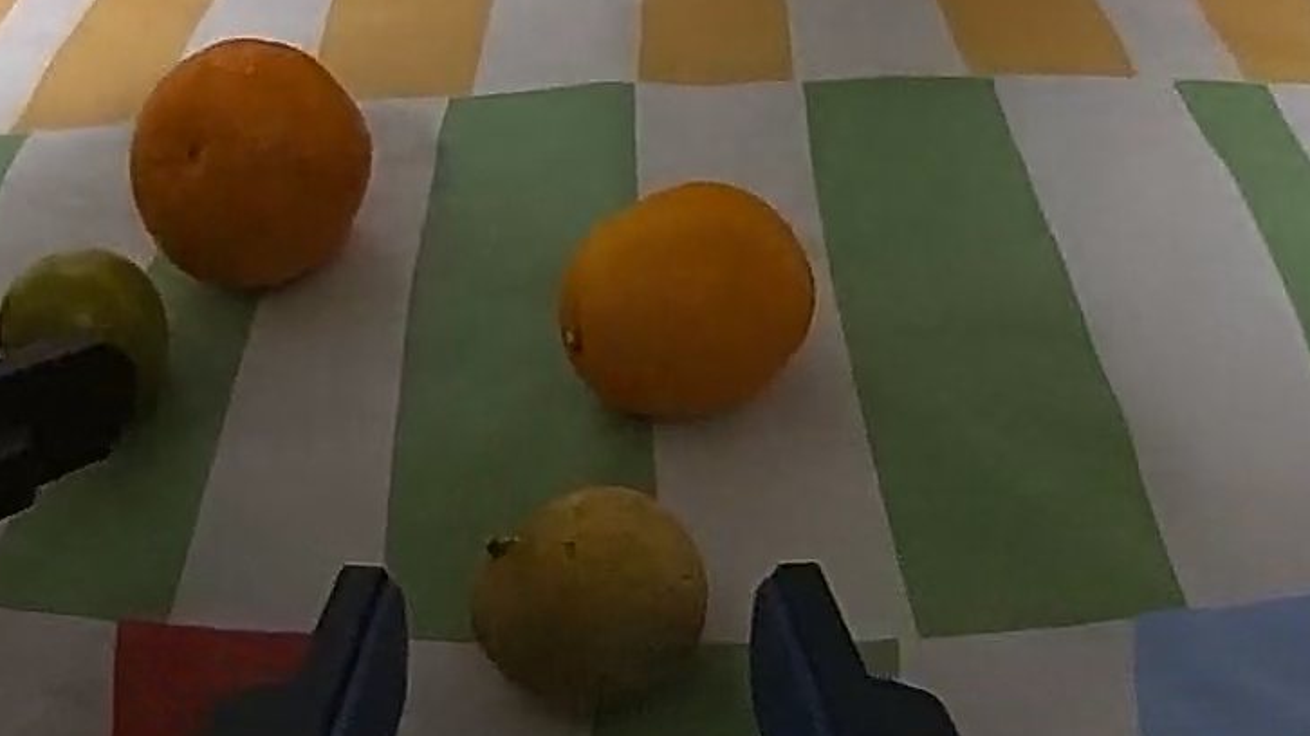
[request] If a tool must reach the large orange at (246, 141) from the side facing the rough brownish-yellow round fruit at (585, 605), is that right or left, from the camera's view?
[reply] right
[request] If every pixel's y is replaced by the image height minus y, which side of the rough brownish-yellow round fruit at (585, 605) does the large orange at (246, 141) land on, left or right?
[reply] left
